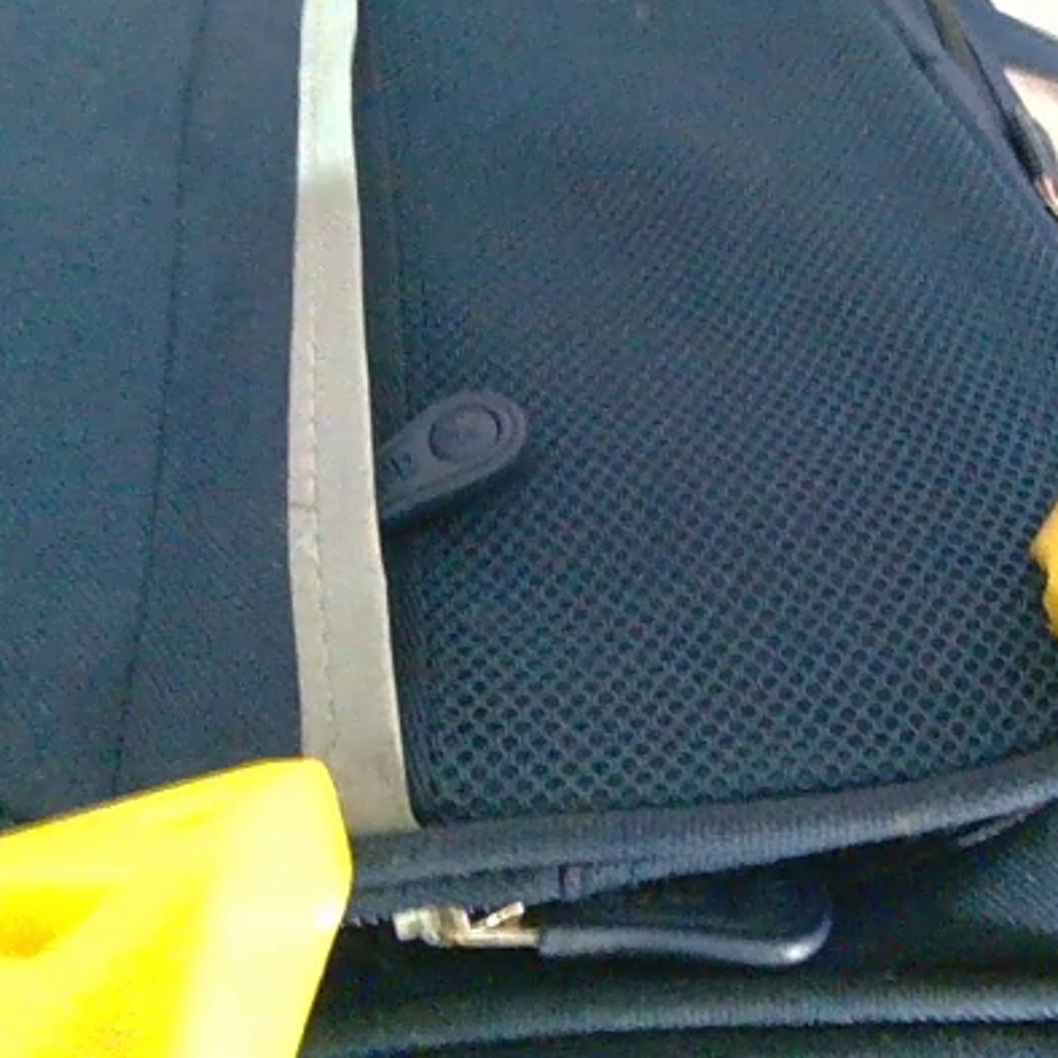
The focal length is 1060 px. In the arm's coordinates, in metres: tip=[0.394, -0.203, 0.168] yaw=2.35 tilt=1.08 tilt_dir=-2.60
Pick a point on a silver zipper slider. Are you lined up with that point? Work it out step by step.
Silver zipper slider: pixel (441, 925)
Spot straight below the gripper: (668, 826)
Offset right in the picture ≈ -0.018 m
Offset up in the picture ≈ -0.008 m
Picture right, in the arm's axes = (cos(yaw), sin(yaw)) = (cos(2.35), sin(2.35)) = (-0.703, 0.711)
Picture up, in the arm's axes = (-sin(yaw), cos(yaw)) = (-0.711, -0.703)
Move = offset right · picture right + offset up · picture up = -0.018 · (-0.703, 0.711) + (-0.008) · (-0.711, -0.703) = (0.018, -0.007) m
New position = tip + move = (0.394, -0.203) + (0.018, -0.007) = (0.412, -0.210) m
Distance to move = √(0.018² + (-0.007)²) = 0.019 m
Lined up (within 0.02 m)? 0.019 < 0.02, so yes
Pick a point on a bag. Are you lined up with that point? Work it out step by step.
Bag: pixel (500, 318)
Spot straight below the gripper: (668, 826)
Offset right in the picture ≈ -0.019 m
Offset up in the picture ≈ 0.066 m
Picture right, in the arm's axes = (cos(yaw), sin(yaw)) = (cos(2.35), sin(2.35)) = (-0.703, 0.711)
Picture up, in the arm's axes = (-sin(yaw), cos(yaw)) = (-0.711, -0.703)
Move = offset right · picture right + offset up · picture up = -0.019 · (-0.703, 0.711) + 0.066 · (-0.711, -0.703) = (-0.034, -0.060) m
New position = tip + move = (0.394, -0.203) + (-0.034, -0.060) = (0.360, -0.263) m
Distance to move = √((-0.034)² + (-0.060)²) = 0.069 m
Lined up (within 0.02 m)? 0.069 ≥ 0.02, so no
